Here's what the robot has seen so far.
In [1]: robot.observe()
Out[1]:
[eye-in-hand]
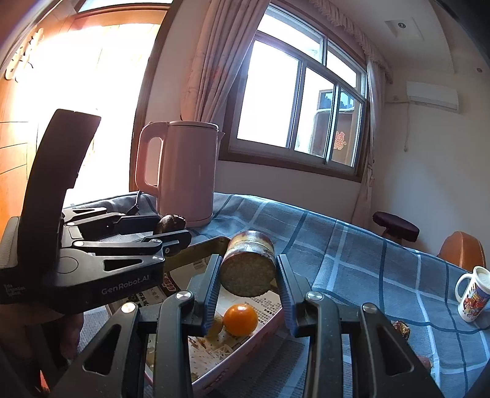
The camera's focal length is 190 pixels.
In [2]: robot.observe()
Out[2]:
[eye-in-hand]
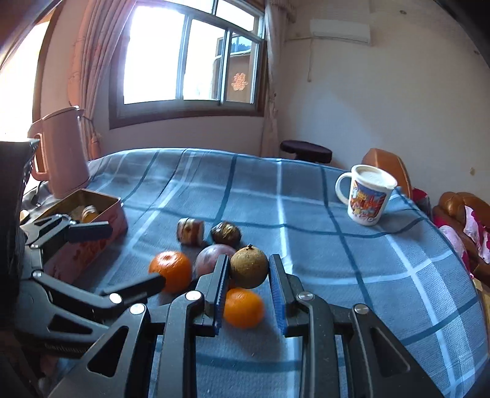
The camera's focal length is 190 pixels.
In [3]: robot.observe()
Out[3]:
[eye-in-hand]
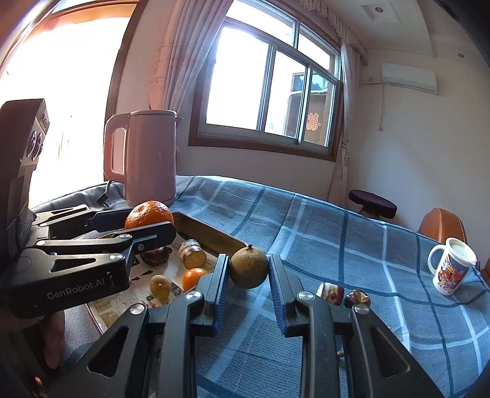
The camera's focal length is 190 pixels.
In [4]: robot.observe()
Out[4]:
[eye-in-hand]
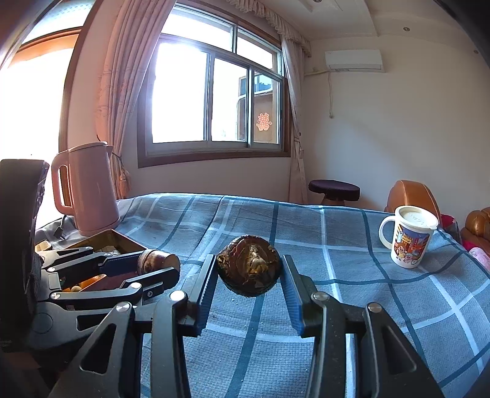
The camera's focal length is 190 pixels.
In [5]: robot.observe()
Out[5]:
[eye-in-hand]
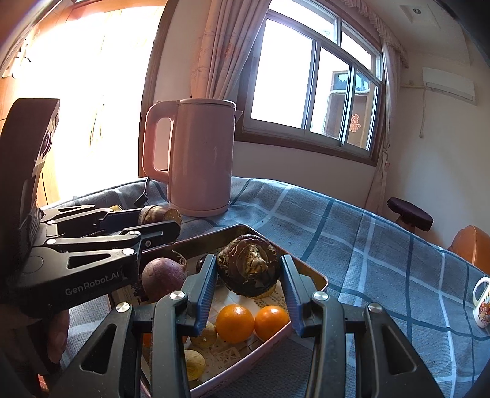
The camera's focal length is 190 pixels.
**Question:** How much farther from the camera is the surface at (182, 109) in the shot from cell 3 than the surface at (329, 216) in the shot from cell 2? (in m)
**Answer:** 0.65 metres

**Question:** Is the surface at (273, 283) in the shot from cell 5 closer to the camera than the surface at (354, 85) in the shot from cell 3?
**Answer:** yes

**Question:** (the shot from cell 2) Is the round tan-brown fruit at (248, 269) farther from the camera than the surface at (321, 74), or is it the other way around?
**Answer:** the surface at (321, 74)

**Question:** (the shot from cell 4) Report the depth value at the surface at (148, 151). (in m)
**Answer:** 1.10 metres

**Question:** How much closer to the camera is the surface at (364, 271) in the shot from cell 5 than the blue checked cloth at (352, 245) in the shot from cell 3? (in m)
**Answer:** 0.09 metres

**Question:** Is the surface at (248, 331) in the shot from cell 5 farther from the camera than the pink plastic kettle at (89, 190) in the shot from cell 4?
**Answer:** no

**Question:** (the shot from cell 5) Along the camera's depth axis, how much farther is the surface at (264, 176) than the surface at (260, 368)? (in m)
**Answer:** 1.17 metres

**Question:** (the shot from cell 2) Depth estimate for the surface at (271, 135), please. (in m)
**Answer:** 2.26 metres

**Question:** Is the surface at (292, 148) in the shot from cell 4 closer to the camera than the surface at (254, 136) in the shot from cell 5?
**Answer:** no

